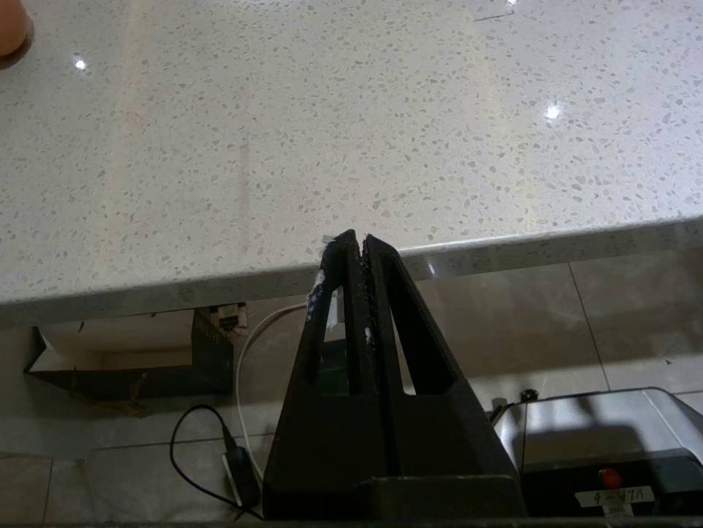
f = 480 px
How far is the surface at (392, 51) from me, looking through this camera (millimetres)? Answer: 298 millimetres
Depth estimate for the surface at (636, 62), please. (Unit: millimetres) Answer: 282 millimetres
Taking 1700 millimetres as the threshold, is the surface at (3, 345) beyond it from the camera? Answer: no
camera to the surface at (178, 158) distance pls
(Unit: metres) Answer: 0.274 metres
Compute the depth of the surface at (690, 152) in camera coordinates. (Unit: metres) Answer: 0.256 metres
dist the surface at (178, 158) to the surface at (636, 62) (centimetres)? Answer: 27.0 centimetres
